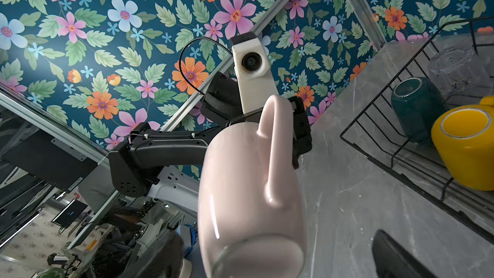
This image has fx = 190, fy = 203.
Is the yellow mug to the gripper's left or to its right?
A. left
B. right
B. right
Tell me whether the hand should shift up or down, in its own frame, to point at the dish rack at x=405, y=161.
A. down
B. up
A. down
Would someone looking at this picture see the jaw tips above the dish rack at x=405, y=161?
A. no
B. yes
A. no
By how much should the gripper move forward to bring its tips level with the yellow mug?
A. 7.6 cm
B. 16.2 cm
B. 16.2 cm
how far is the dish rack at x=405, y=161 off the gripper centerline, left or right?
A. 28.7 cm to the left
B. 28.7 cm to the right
B. 28.7 cm to the right
